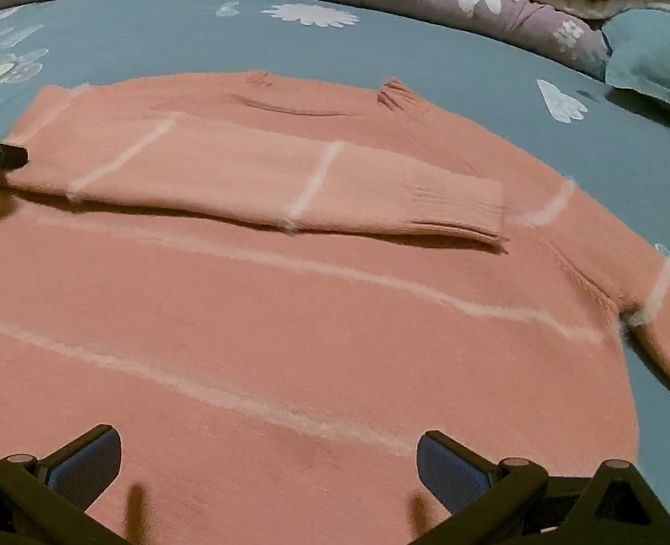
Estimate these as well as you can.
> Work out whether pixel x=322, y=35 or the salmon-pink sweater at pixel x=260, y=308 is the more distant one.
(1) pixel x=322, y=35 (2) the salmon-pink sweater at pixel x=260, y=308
(1)
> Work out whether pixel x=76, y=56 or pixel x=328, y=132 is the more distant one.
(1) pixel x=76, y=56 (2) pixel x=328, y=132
(1)
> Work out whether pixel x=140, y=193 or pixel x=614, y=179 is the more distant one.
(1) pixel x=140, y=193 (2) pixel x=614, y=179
(2)
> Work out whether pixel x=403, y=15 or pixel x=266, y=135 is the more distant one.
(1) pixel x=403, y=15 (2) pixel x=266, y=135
(1)
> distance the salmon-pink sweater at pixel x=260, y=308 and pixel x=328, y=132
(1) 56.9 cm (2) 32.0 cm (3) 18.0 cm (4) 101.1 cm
(3)
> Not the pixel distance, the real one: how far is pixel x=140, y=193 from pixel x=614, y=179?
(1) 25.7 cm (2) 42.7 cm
(2)
